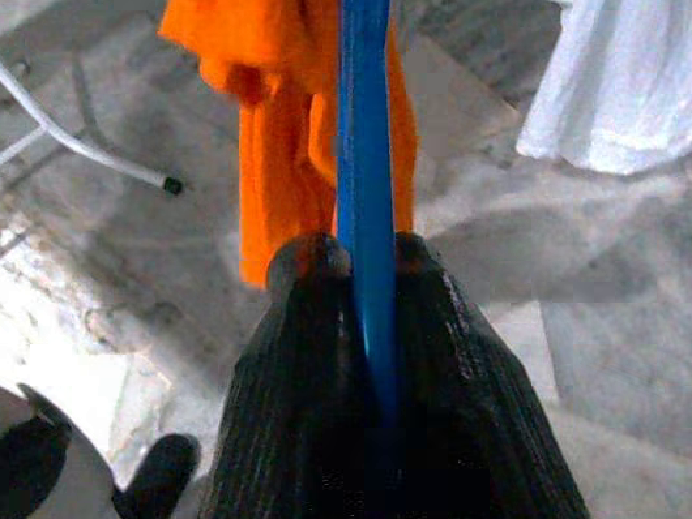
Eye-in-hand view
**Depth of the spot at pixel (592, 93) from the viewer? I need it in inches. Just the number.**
30.4

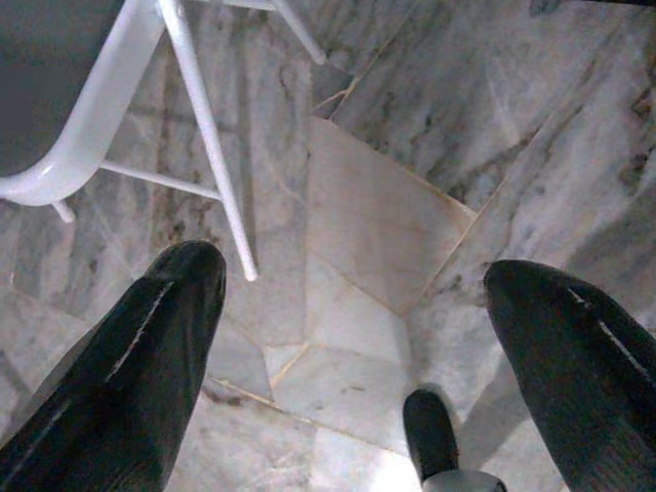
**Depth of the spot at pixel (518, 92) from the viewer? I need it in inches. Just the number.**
26.4

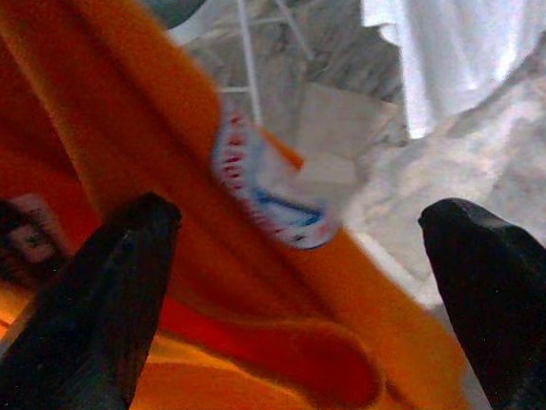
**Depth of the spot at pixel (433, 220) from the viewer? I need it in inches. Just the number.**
3.9

